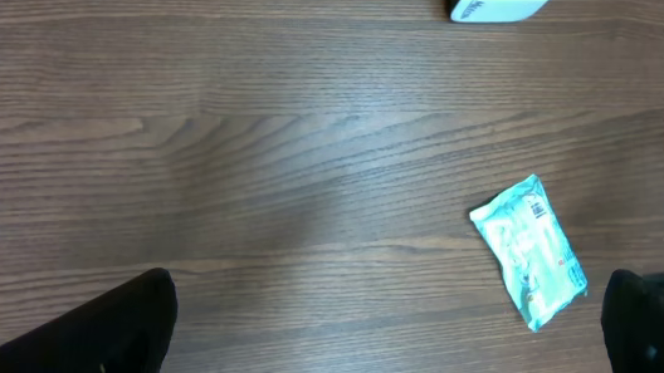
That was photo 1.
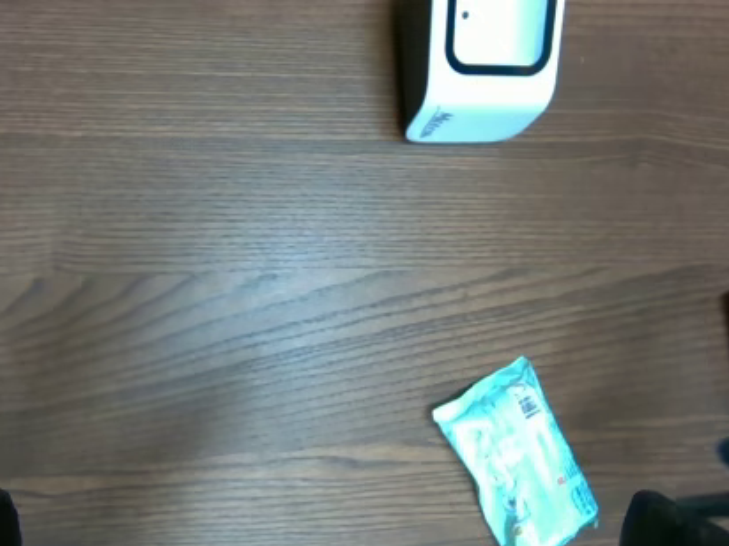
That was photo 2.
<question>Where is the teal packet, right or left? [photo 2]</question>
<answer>Right.</answer>
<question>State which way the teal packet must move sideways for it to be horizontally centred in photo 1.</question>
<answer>Left.</answer>
